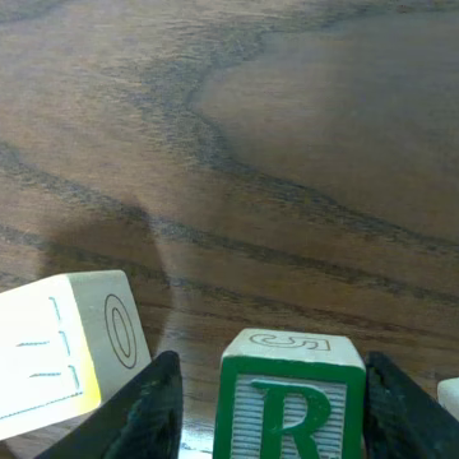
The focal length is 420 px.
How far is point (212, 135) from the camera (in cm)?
12.0
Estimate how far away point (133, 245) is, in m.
0.12
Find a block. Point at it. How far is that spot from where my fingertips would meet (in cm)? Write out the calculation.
Where the fingertips would meet: pixel (262, 376), depth ≈ 9.5 cm
Block: pixel (50, 346), depth ≈ 8.8 cm
Forward = object depth - fingertip depth = 8.8 - 9.5 = -0.7 cm
Right of the fingertips ≈ -4.6 cm
Down from the fingertips ≈ -0.9 cm
Total distance = √(forward² + right² + down²) = √((-0.7)² + (-4.6)² + (-0.9)²) = 4.7 cm
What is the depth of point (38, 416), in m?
0.09
